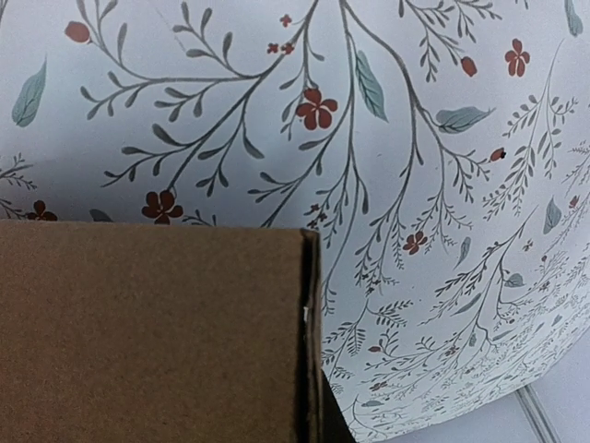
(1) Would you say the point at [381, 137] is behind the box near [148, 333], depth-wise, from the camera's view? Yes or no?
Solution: yes
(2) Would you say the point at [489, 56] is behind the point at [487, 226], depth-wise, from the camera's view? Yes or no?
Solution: no
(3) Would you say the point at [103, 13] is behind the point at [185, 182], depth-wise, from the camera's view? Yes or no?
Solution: no
